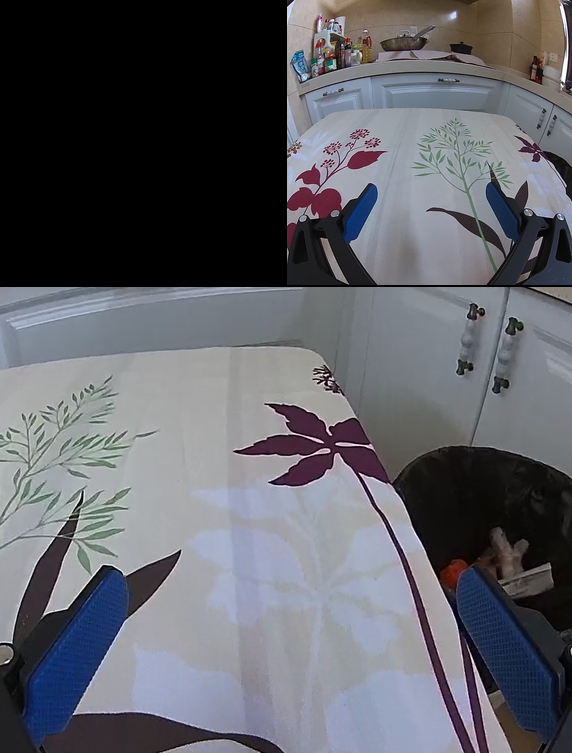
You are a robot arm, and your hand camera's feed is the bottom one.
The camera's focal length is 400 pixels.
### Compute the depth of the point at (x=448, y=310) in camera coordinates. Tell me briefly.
The point at (x=448, y=310) has a depth from the camera of 0.55 m.

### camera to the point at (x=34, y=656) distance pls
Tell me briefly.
The depth of the point at (x=34, y=656) is 0.07 m.

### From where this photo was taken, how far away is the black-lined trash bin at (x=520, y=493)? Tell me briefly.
The depth of the black-lined trash bin at (x=520, y=493) is 0.43 m.

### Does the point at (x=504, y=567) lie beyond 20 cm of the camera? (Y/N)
Y

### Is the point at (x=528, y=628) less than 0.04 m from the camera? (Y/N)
N

